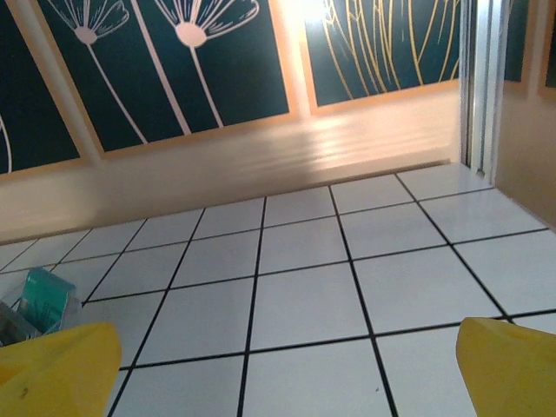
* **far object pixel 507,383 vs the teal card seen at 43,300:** the teal card seen at 43,300
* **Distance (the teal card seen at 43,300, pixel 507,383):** 13.0 inches
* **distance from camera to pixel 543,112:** 15.5 inches
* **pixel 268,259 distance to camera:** 15.3 inches
